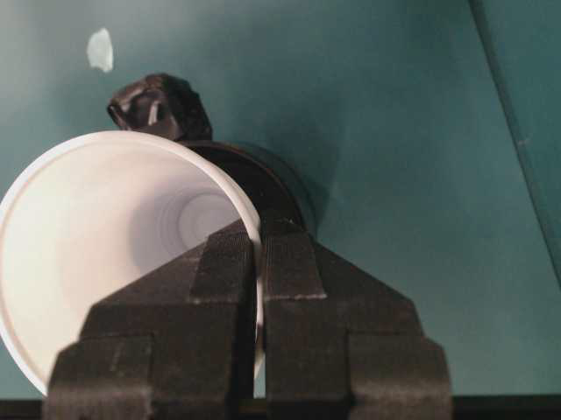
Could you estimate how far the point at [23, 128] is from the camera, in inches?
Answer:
10.2 inches.
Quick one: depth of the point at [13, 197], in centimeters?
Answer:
15.7 centimeters.
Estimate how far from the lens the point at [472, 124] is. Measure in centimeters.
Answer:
23.5 centimeters.
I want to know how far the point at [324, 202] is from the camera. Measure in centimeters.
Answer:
24.7 centimeters.
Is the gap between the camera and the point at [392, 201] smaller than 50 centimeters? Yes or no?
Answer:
Yes.
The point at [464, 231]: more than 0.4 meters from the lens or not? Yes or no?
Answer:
No.
